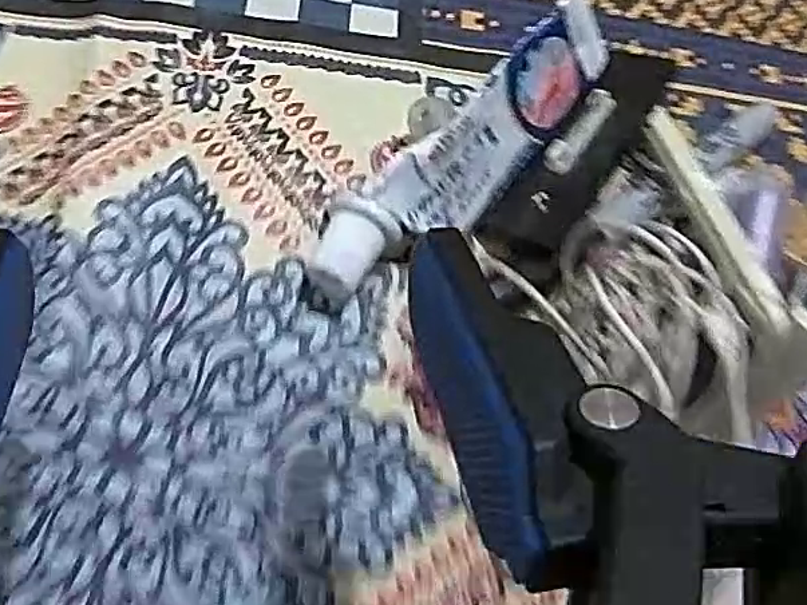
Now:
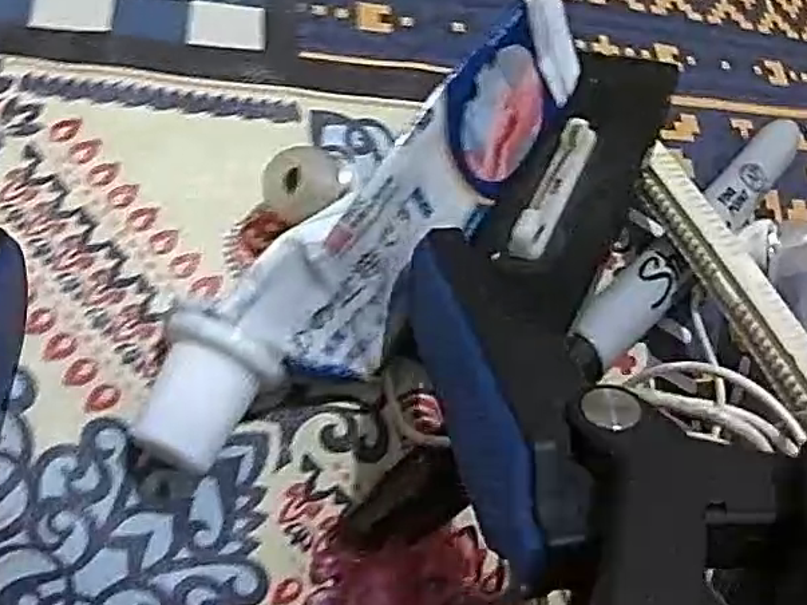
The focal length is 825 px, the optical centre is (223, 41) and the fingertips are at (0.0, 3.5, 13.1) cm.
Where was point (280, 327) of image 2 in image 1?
[401, 206]
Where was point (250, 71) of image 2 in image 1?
[389, 51]
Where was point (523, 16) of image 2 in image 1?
[560, 17]
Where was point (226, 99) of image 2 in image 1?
[373, 67]
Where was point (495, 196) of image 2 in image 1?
[541, 136]
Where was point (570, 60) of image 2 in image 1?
[600, 52]
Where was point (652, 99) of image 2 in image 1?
[655, 82]
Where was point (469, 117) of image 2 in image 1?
[522, 82]
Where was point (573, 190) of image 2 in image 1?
[592, 135]
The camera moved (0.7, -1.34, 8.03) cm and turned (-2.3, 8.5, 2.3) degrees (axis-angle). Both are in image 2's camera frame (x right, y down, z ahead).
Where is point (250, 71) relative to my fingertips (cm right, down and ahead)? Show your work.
In image 1: (389, 51)
Lens distortion: small
Corrected for the turn = (389, 51) rotated by (2.3, -8.5, -2.3) degrees = (264, 14)
Disparity in y = 14 − 71 = -57 px
Pixels from centre = 14 − 41 = -27 px
Depth = (focal length × move down − pixels from centre × move ahead) ÷ disparity = (825 × (-1.34) − (-27) × 8.03) ÷ (-57) = (-1105.5 − (-216.81)) ÷ (-57) = -888.69 ÷ (-57) = 15.6 cm
Right of the camera = (x − centre x) × depth ÷ focal length = (250 − 223) × 15.6 ÷ 825 = 0.5 cm
Down from the camera = (y − centre y) × depth ÷ focal length = (71 − 41) × 15.6 ÷ 825 = 0.6 cm
From the fingertips = (right, down, depth) − fingertips = (0.5, 0.6, 15.6) − (0.0, 3.5, 13.1) = (0.5, -2.9, 2.5) cm
Between the fingers? no
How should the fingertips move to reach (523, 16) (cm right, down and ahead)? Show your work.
In image 1: (560, 17)
Lens distortion: too large to triangulate
Estimated depth ≈ 13.3 cm
Right of the camera ≈ 5.1 cm
Down from the camera ≈ -0.4 cm
From the fingertips = (right, down, depth) − fingertips = (5.1, -0.4, 13.3) − (0.0, 3.5, 13.1) = (5.1, -3.9, 0.2) cm
Between the fingers? no
